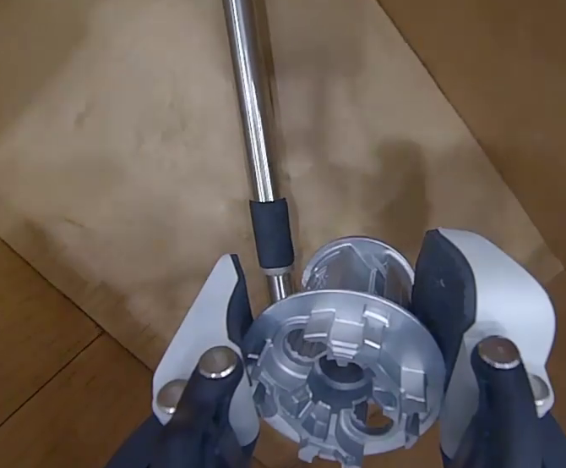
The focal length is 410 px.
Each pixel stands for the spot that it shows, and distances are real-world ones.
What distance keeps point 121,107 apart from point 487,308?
20.2 centimetres

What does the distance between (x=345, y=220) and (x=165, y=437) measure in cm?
16.0

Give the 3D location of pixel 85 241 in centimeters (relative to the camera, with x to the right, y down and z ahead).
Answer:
(-10.3, 0.5, 23.5)

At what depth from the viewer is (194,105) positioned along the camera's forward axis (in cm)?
21.4

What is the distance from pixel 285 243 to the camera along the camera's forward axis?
20.8 centimetres

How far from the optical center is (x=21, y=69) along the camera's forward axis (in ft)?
0.717

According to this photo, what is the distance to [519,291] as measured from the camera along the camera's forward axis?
0.082m

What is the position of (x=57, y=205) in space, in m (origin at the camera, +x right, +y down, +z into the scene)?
(-0.116, -0.014, 0.232)

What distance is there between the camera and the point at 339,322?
0.093 m

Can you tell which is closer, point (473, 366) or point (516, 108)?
point (473, 366)

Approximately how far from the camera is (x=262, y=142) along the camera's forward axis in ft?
0.645

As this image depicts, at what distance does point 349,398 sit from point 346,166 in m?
0.138

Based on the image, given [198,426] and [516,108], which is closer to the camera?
[198,426]

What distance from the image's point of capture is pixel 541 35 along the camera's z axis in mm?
100

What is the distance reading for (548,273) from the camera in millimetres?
218

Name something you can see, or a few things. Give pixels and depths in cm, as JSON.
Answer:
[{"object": "silver flanged metal spool", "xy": [334, 372], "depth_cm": 9.9}, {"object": "rod", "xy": [247, 71], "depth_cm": 18.7}]

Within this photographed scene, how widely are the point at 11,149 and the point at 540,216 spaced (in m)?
0.274

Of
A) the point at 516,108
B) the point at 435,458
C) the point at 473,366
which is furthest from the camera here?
the point at 435,458
